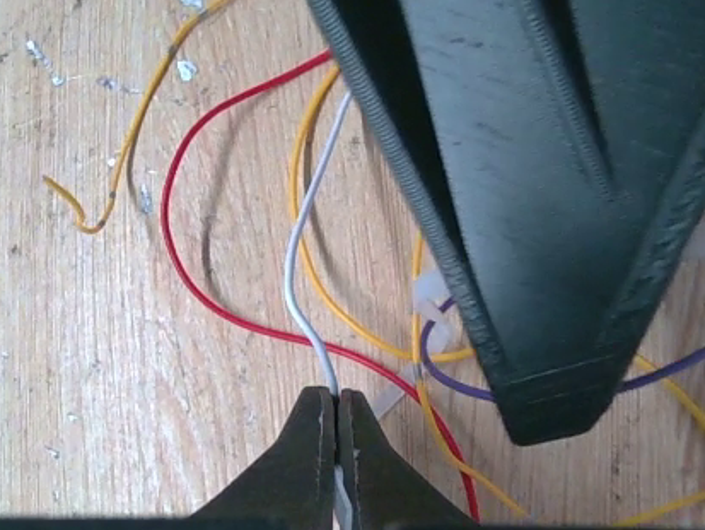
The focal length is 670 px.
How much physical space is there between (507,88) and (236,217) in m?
0.112

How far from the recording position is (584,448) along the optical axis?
6.16 inches

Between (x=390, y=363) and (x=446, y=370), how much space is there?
14mm

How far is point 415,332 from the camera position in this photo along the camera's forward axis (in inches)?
6.67

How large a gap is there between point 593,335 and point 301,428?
0.169 ft

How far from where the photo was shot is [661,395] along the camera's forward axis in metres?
0.156

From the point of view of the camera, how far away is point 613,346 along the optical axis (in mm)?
87

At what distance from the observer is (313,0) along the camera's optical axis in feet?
0.280

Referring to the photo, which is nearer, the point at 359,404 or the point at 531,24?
the point at 531,24

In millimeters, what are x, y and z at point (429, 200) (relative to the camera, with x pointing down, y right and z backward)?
(-8, 10, -90)

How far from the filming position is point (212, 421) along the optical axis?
6.88 inches

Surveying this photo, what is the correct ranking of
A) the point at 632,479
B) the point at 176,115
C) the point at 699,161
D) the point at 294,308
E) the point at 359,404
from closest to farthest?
1. the point at 699,161
2. the point at 359,404
3. the point at 632,479
4. the point at 294,308
5. the point at 176,115

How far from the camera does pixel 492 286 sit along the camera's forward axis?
0.091 meters

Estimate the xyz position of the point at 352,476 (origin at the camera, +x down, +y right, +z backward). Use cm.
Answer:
(3.0, 0.0, -9.2)

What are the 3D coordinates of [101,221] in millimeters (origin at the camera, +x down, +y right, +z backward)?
(-12, -71, -193)

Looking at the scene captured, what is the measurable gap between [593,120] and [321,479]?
2.28 inches

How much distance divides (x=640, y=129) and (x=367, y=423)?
0.216ft

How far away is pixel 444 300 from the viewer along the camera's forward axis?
17.0 centimetres

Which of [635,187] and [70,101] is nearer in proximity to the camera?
[635,187]

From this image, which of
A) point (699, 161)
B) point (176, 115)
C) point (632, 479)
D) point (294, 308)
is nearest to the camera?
point (699, 161)

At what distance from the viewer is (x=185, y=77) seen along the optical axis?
0.648 ft

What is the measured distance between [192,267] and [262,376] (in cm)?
3.6

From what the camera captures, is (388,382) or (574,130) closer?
(574,130)
